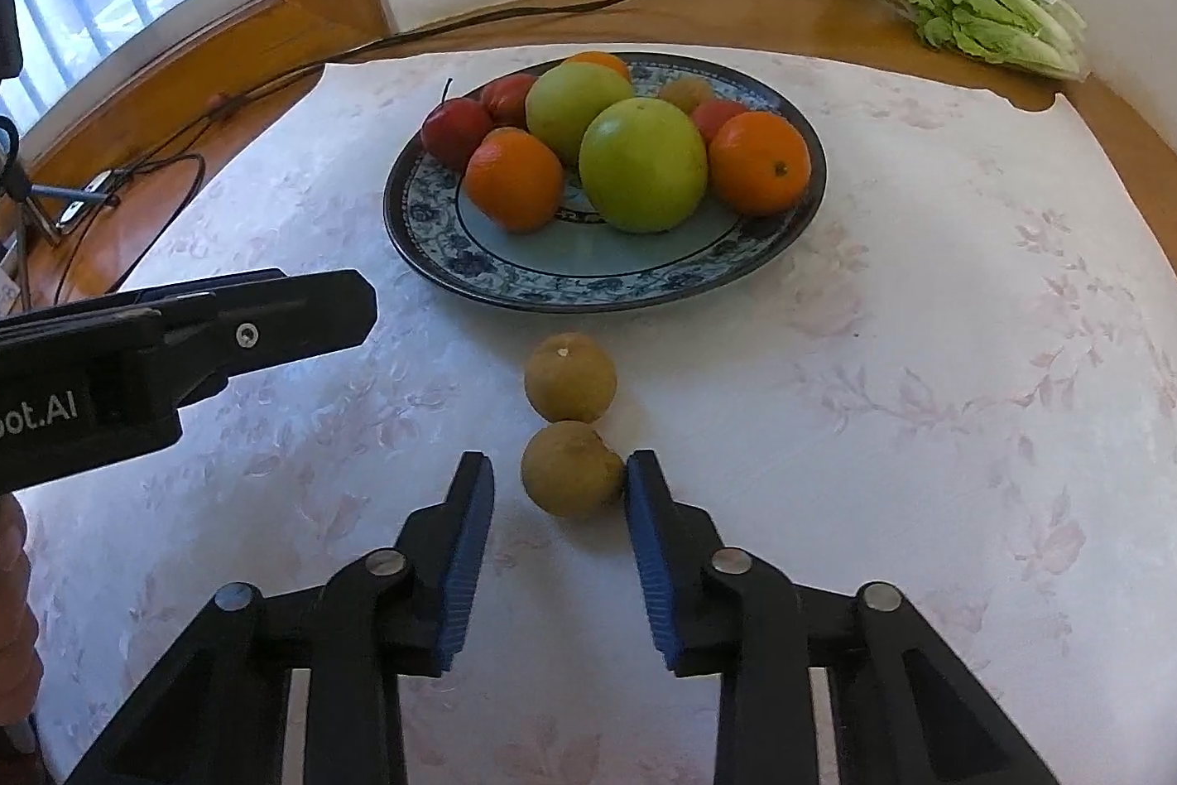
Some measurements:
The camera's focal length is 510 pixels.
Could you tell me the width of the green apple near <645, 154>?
42 mm
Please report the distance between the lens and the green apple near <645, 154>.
149 mm
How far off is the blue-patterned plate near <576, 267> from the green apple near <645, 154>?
45 mm
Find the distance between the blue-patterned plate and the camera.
172 mm
